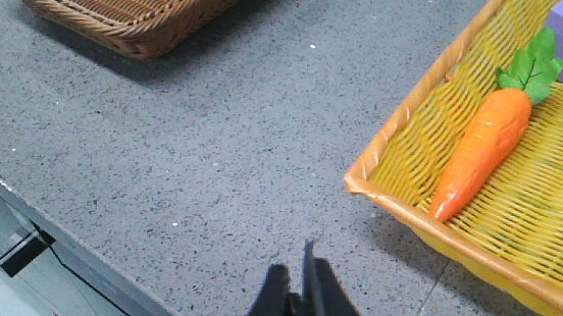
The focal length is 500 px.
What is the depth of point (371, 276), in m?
0.34
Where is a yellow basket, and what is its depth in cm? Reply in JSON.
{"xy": [536, 234], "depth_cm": 35.3}
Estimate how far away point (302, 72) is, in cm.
48.4
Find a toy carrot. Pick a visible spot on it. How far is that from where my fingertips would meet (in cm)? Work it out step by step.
Where the fingertips would meet: at (303, 302), depth: about 11.7 cm
Toy carrot: at (499, 124), depth: about 37.5 cm
Forward = object depth - fingertip depth = 37.5 - 11.7 = 25.8 cm
Right of the fingertips: about 15.2 cm
Down from the fingertips: about -6.1 cm
Distance = sqrt(forward^2 + right^2 + down^2) = sqrt(25.8^2 + 15.2^2 + (-6.1)^2) = 30.6 cm
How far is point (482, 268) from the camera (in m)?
0.28
